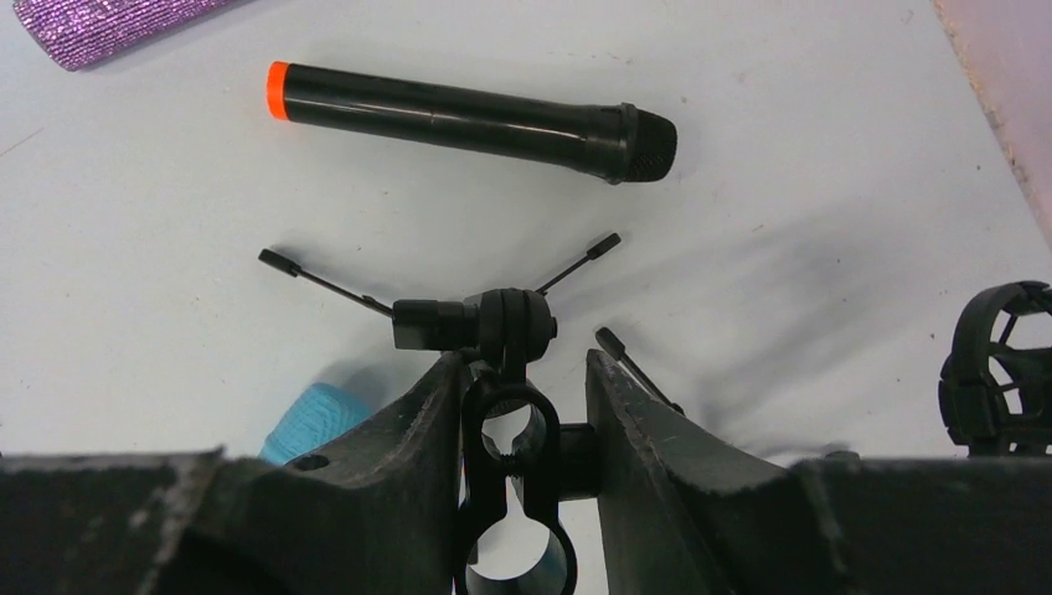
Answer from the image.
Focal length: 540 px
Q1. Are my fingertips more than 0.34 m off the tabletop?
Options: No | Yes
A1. No

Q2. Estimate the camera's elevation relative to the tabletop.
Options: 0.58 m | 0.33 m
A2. 0.33 m

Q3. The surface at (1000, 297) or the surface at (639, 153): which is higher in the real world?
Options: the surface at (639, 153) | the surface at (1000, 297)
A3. the surface at (1000, 297)

